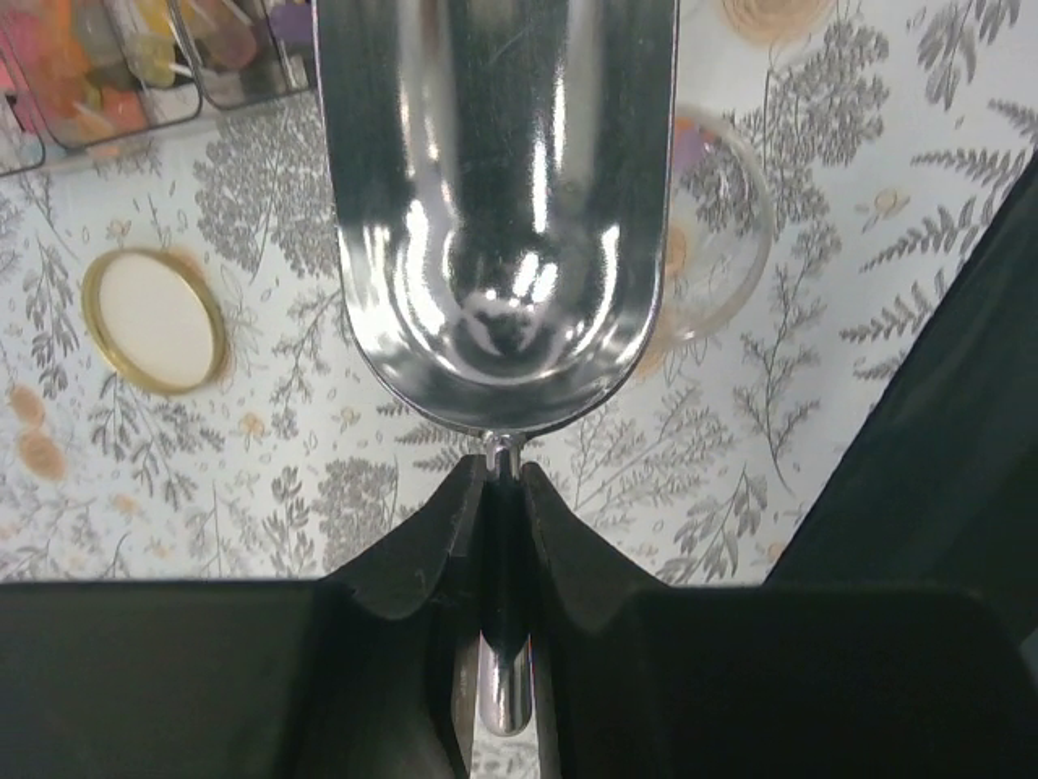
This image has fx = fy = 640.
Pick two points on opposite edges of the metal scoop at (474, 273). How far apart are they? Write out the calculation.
Physical span ~ 5.6 cm
Opposite edges: (343, 273), (660, 273)
Span in pixels = 660 - 343 = 317 px
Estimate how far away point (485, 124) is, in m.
0.102
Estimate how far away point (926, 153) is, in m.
0.236
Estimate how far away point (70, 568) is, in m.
0.487
